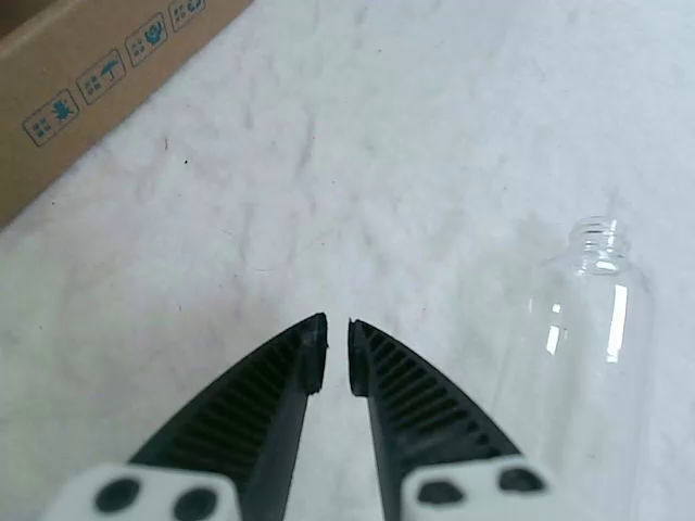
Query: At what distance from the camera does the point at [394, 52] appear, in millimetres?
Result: 245 millimetres.
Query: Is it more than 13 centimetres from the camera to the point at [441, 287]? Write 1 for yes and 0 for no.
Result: 1
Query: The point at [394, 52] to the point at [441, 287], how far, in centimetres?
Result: 12.4 centimetres.
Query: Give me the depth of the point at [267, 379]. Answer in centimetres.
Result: 10.8 centimetres.
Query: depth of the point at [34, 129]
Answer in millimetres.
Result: 178 millimetres.
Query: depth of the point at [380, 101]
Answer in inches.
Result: 9.2 inches.
